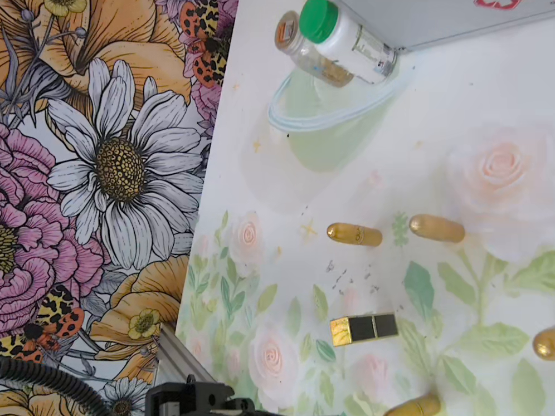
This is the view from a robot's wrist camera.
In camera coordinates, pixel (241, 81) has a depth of 674 mm.
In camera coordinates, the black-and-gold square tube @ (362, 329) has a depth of 334 mm.
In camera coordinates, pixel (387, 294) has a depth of 382 mm.
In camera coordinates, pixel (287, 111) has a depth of 562 mm.
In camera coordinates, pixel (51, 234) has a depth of 670 mm.
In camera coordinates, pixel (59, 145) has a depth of 656 mm.
